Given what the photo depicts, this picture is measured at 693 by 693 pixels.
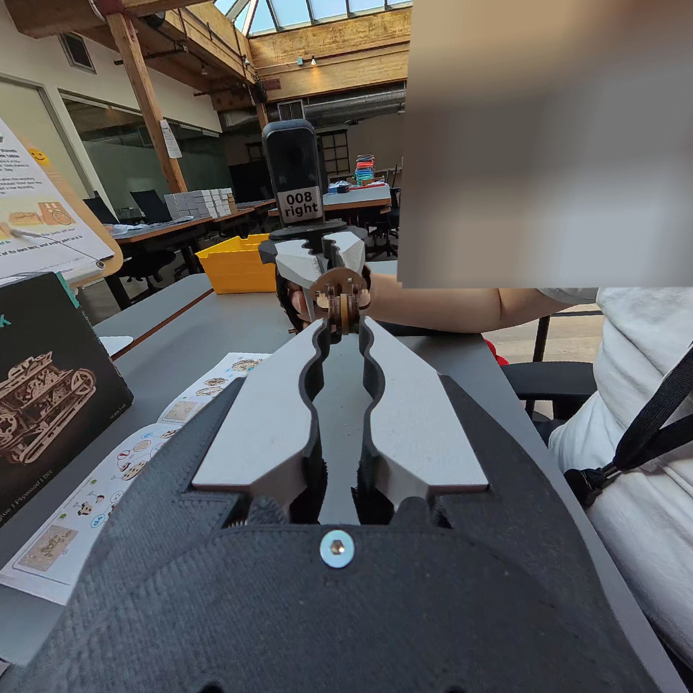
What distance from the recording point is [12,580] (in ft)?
0.667

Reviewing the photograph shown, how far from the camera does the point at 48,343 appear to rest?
27.5 cm

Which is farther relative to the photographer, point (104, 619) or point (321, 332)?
point (321, 332)

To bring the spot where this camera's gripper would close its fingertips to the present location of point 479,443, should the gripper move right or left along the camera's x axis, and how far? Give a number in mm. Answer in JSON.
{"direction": "right", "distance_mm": 34}

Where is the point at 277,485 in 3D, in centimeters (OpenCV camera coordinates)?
(-1.6, 3.2, 6.7)

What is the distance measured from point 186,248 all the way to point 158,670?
3611 millimetres

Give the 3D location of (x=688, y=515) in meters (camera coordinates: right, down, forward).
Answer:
(0.247, 0.122, 0.210)

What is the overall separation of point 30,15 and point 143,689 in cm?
634.1

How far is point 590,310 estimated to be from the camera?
196.0cm

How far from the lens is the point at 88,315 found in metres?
3.019

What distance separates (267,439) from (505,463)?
58mm

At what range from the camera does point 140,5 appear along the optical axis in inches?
129.80

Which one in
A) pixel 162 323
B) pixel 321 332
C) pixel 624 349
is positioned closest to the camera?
pixel 321 332

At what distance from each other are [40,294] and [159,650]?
35.6 cm

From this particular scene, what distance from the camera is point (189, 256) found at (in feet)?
10.225

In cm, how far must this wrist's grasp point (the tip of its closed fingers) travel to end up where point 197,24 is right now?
735.0

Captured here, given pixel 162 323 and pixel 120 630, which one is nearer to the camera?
pixel 120 630

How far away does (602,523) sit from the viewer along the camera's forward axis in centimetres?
26.0

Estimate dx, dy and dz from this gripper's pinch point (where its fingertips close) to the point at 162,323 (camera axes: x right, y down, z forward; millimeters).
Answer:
(-375, -32, 440)

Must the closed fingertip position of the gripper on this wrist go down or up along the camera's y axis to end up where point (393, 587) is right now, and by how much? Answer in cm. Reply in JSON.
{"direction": "down", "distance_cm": 5.2}

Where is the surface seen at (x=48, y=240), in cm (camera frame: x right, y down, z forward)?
(-42.4, -15.1, 41.4)

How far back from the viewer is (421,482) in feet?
0.211

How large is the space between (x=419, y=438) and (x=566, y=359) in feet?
6.058

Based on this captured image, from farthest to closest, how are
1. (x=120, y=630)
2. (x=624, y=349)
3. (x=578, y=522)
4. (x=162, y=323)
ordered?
(x=162, y=323), (x=624, y=349), (x=578, y=522), (x=120, y=630)

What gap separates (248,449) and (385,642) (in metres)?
0.046

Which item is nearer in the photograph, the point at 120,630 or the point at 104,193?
the point at 120,630

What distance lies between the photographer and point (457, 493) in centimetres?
6.3
